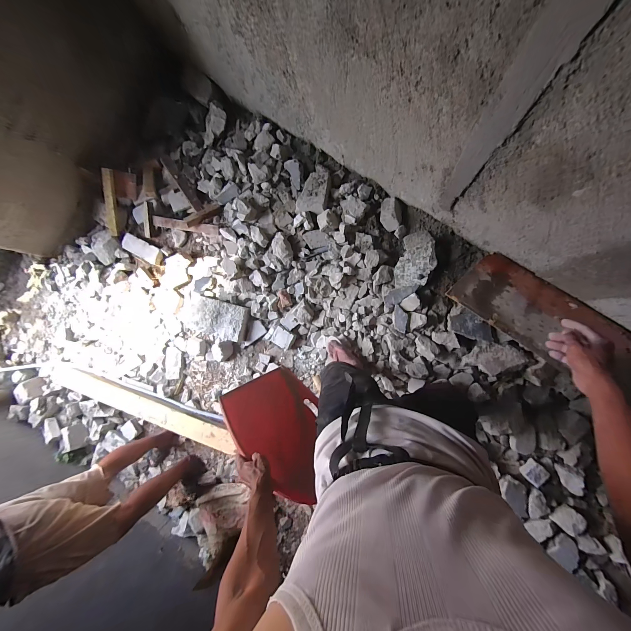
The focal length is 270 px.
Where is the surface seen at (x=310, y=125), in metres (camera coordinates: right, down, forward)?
(-0.023, -0.914, 1.280)

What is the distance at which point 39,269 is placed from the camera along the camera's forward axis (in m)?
1.587

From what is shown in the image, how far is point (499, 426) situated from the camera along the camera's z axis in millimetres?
1200

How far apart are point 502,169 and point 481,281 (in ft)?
1.750

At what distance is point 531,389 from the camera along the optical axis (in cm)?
124.5

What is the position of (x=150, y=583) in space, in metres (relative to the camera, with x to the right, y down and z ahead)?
(-0.835, 1.359, 1.352)

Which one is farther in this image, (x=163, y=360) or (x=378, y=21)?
(x=163, y=360)

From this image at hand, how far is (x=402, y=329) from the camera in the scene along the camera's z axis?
1334 millimetres

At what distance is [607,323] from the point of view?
1.127 meters

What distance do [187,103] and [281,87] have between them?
2.422 ft

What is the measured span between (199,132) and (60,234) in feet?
3.379

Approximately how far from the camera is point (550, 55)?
50.7cm

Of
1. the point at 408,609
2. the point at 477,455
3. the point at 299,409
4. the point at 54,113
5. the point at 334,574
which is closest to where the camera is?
the point at 408,609

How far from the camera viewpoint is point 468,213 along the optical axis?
44.18 inches

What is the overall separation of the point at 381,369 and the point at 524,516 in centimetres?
90.4

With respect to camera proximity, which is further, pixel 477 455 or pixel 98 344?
pixel 98 344

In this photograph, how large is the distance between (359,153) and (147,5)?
115.5 cm

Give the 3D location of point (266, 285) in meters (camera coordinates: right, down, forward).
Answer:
(-0.271, -0.164, 1.463)

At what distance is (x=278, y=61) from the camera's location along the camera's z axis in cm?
101.6

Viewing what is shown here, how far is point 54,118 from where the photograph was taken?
1371 mm

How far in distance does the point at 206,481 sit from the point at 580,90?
1977 millimetres

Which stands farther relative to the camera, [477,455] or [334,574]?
[477,455]

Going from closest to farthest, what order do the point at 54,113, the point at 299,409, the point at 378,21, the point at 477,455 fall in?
the point at 477,455, the point at 378,21, the point at 299,409, the point at 54,113
